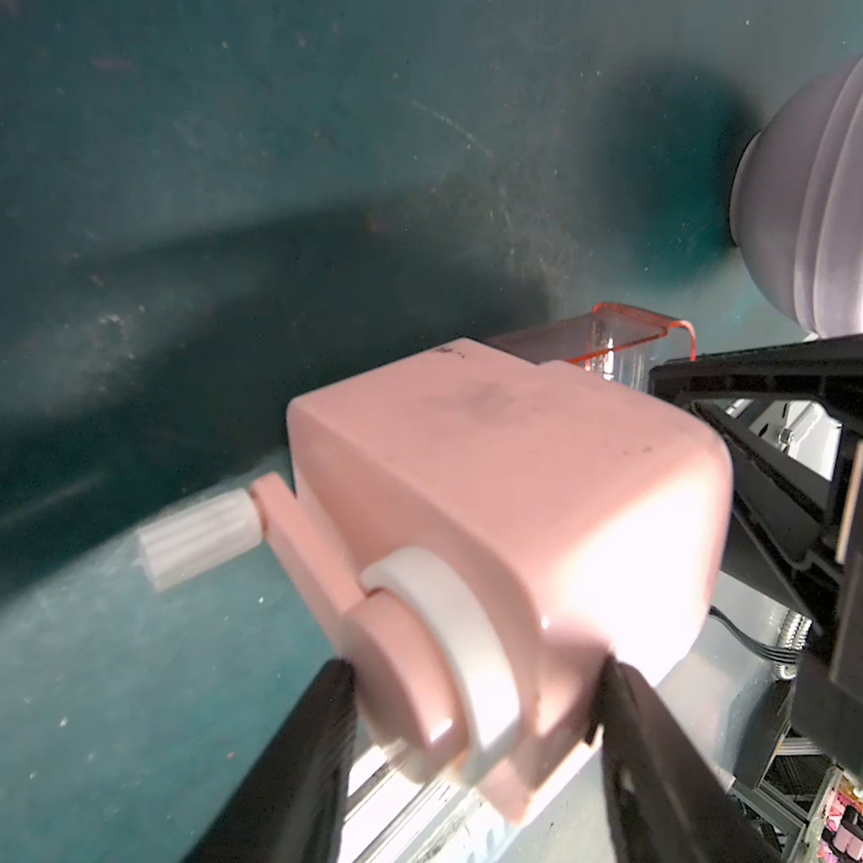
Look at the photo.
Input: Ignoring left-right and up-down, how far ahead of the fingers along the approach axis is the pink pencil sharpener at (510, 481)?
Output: about 1.5 cm
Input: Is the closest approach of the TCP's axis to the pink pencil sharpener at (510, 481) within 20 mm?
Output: no
